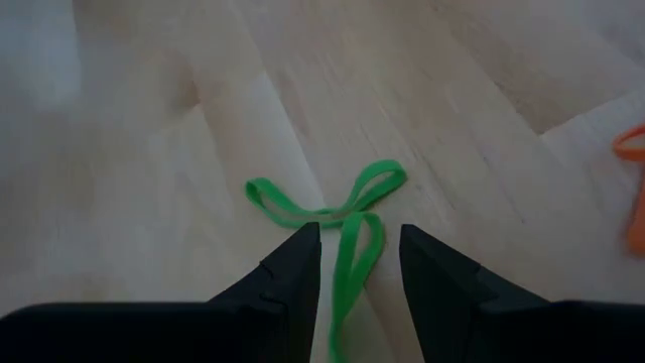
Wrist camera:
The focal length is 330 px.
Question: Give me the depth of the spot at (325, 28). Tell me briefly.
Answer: The depth of the spot at (325, 28) is 17.5 cm.

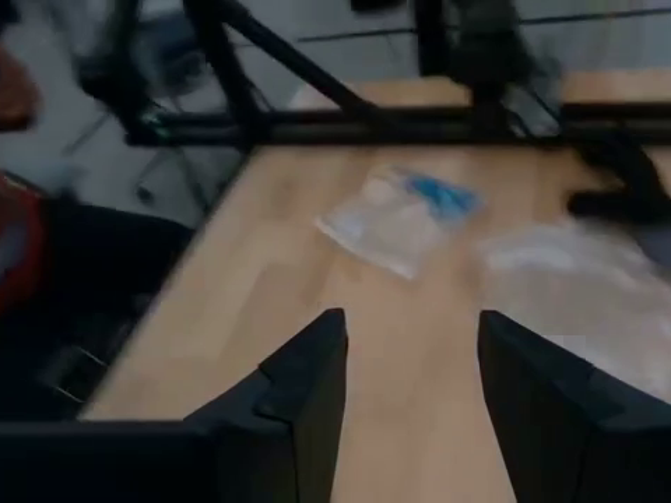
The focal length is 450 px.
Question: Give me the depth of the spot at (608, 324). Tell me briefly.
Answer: The depth of the spot at (608, 324) is 39.8 cm.

